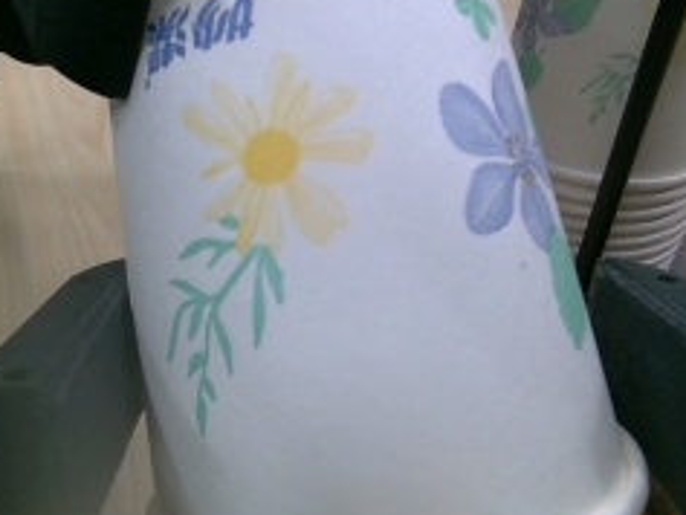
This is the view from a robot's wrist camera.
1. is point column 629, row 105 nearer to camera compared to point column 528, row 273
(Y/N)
N.
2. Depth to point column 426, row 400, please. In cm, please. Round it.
Around 6 cm.
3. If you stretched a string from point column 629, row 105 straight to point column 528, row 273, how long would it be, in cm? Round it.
Around 11 cm.
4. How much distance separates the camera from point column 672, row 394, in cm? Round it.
Around 8 cm.
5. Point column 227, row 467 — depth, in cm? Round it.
Around 6 cm.
